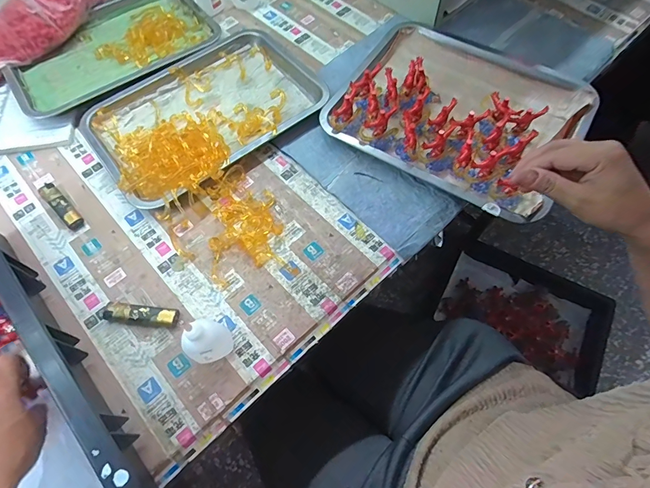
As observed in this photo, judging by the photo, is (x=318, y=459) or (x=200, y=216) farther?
(x=318, y=459)

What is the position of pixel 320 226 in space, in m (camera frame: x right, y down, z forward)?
(-0.006, -0.021, 0.465)

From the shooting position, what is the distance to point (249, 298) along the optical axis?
0.42 meters

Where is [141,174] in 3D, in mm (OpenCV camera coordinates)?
(-231, -88, 472)

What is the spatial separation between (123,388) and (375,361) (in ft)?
1.10

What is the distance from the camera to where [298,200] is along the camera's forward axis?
0.48 metres

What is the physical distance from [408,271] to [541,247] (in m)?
0.43

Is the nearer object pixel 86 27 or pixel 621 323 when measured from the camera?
pixel 86 27

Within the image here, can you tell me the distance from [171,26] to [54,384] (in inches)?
21.68

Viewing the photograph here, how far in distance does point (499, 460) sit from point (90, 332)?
43.6 cm

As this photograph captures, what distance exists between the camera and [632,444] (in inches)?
10.21

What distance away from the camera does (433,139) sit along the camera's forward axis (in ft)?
1.59

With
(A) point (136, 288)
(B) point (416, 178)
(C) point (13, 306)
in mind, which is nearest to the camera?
(C) point (13, 306)

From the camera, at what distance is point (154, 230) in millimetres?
463

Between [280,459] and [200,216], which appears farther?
[280,459]

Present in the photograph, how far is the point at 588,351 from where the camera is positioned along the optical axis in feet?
3.40

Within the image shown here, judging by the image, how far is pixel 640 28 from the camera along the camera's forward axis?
58.9cm

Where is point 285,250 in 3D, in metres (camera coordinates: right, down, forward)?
(-0.048, 0.007, 0.451)

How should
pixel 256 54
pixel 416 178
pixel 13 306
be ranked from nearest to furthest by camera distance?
pixel 13 306 → pixel 416 178 → pixel 256 54

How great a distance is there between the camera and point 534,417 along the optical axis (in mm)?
371

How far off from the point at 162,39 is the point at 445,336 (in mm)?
618

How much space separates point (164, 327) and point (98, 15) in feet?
1.84

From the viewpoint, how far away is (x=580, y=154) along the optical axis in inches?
13.68
